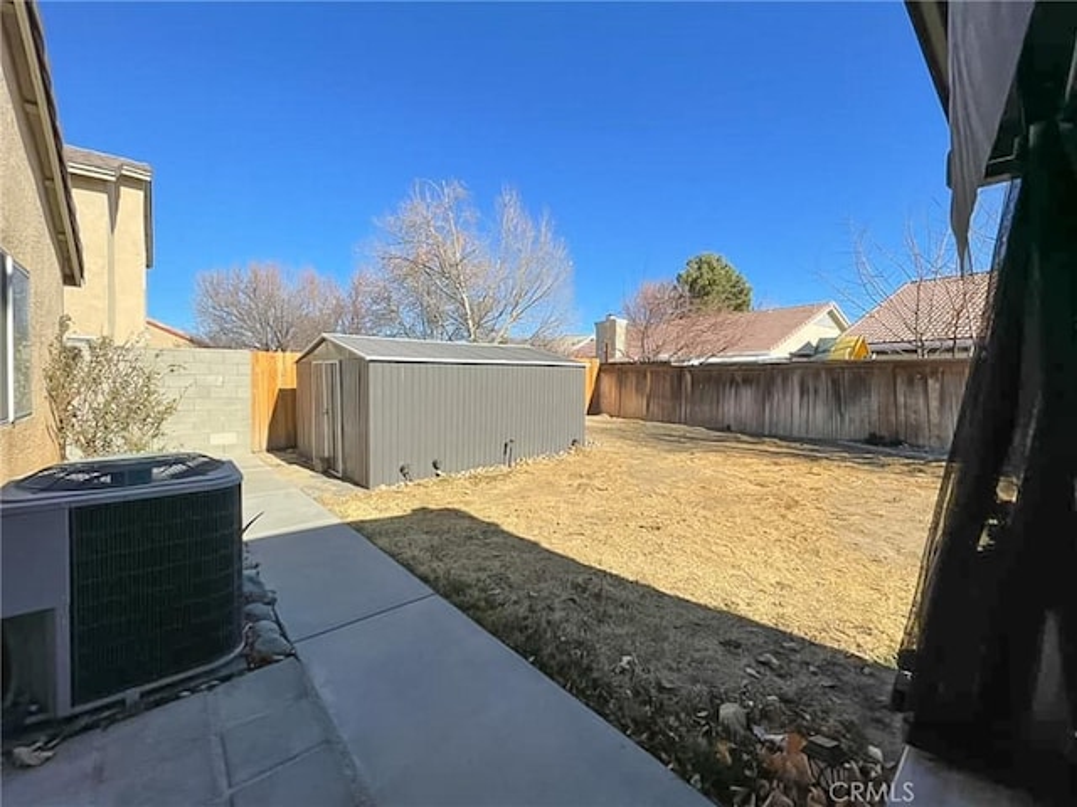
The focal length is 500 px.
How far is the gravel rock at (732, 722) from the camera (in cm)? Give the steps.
Edges: (732, 702), (732, 736)
True size ≈ 15.4 cm
Size in the image = 736 − 702 = 34 px
Depth = focal length × true size ÷ size in the image = 500 × 15.4 ÷ 34 = 226.5 cm
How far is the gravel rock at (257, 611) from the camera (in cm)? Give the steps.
Edges: (243, 613), (274, 612)
True size ≈ 19.4 cm
Size in the image = √((274 − 243)² + (613 − 612)²) = 31 px
Depth = focal length × true size ÷ size in the image = 500 × 19.4 ÷ 31 = 312.9 cm
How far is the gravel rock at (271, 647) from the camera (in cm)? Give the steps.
Edges: (250, 650), (292, 649)
True size ≈ 23.7 cm
Size in the image = √((292 − 250)² + (650 − 649)²) = 42 px
Depth = focal length × true size ÷ size in the image = 500 × 23.7 ÷ 42 = 282.1 cm
